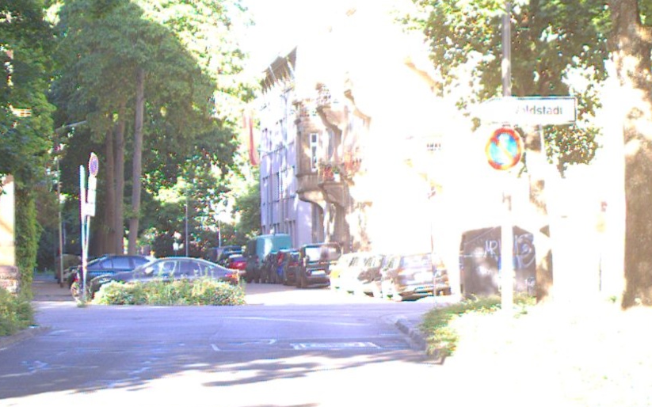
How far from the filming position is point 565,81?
133ft

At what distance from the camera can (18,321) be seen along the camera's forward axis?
46597mm

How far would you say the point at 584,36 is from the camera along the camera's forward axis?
40007 millimetres

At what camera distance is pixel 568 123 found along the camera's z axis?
35.6m

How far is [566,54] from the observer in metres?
38.2
